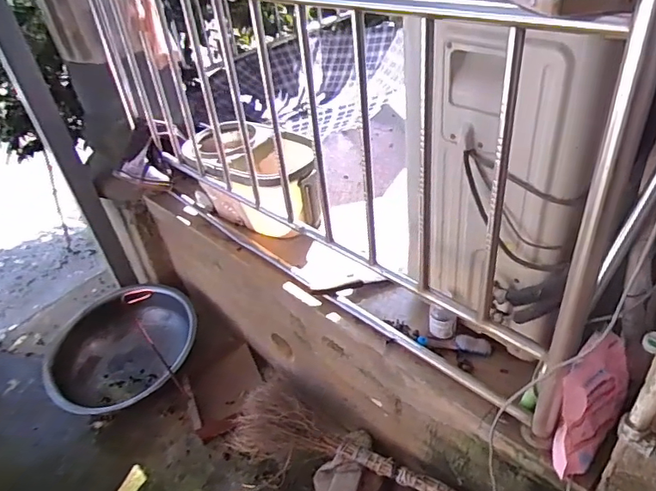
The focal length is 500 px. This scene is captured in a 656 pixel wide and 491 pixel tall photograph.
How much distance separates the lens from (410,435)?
1187 mm

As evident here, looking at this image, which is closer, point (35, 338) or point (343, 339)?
point (343, 339)

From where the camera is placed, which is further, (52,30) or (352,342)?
(52,30)

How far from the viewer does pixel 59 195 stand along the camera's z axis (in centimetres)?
187.7

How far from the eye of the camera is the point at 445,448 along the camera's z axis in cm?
109.8

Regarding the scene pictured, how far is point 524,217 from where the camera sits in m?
0.83

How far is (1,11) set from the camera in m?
1.42

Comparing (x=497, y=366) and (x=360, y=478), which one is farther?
(x=360, y=478)

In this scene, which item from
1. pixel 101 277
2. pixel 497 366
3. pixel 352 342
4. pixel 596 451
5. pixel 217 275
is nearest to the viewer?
pixel 596 451

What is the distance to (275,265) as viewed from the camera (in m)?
1.29

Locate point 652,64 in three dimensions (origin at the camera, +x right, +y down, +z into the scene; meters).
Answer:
(0.326, -0.181, 0.503)

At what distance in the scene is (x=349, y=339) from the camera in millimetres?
1164

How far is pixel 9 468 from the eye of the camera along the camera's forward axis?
53.57 inches

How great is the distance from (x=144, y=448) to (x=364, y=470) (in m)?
0.66

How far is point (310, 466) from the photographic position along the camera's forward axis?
130.1cm

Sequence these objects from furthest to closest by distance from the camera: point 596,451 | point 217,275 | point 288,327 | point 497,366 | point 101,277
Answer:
point 101,277
point 217,275
point 288,327
point 497,366
point 596,451

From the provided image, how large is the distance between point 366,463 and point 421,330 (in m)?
0.40

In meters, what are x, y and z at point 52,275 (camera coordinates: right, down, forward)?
(-0.942, 0.101, 1.716)

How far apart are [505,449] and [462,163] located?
1.742 feet

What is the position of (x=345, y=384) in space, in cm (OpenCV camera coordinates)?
(4.4, 35.4, 128.0)

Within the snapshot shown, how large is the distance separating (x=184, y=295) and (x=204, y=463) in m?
0.55

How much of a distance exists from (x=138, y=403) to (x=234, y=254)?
57.4cm

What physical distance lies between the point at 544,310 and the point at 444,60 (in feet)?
1.52
